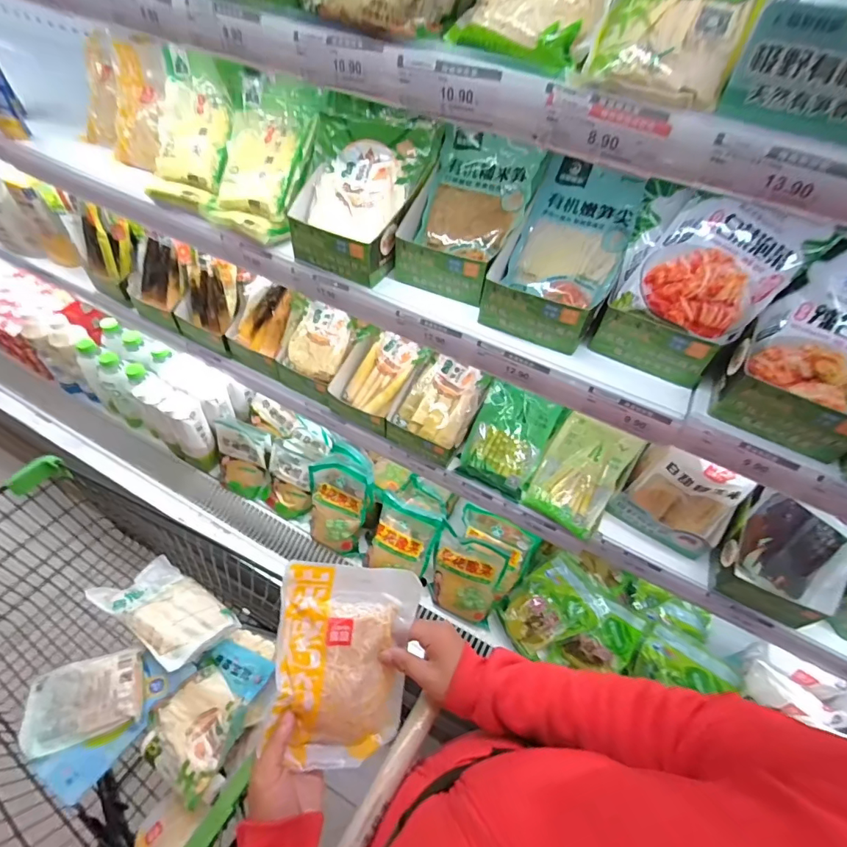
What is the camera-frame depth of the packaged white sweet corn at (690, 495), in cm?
69.4
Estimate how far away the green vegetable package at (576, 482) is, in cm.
81.1
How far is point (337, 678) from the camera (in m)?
0.474
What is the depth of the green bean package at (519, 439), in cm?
84.3
